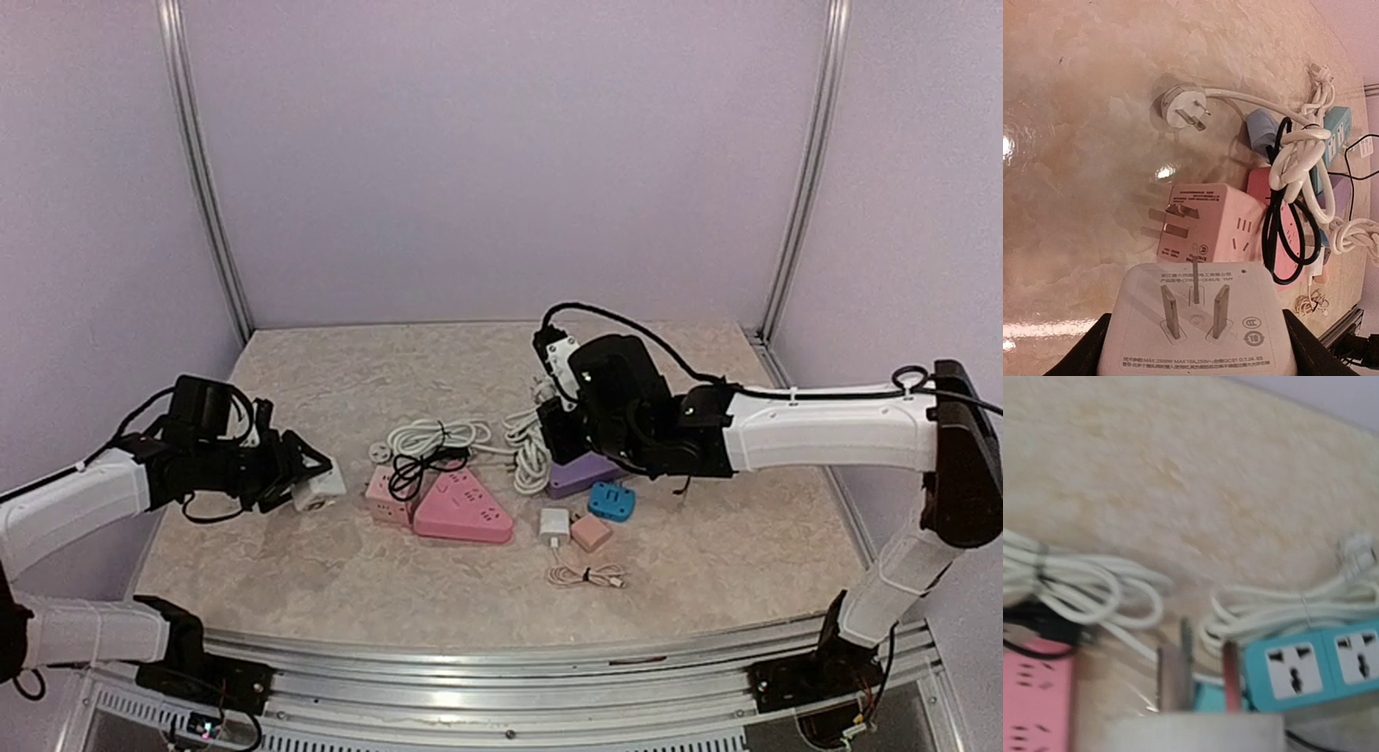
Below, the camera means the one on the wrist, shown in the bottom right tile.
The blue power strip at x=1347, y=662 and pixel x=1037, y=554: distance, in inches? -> 8.4 inches
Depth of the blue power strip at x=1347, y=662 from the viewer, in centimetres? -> 25.5 centimetres
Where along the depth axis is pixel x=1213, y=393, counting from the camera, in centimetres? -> 50.1 centimetres
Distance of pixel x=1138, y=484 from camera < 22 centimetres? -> no
